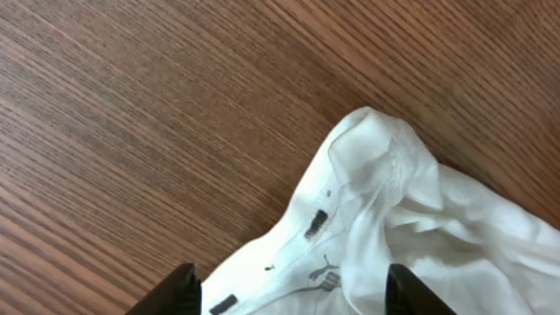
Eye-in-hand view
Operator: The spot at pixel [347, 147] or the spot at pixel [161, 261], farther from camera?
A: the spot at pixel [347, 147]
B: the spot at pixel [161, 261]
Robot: B
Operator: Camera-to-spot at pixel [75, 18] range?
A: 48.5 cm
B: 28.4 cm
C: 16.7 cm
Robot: C
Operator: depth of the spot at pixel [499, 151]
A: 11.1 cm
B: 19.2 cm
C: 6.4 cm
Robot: B
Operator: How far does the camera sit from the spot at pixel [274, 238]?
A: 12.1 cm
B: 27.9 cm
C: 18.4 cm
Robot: C
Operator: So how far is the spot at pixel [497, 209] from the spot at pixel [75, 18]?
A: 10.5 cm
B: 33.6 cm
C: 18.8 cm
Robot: C
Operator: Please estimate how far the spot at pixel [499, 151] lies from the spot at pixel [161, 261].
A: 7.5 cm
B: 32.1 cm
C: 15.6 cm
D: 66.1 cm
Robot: C
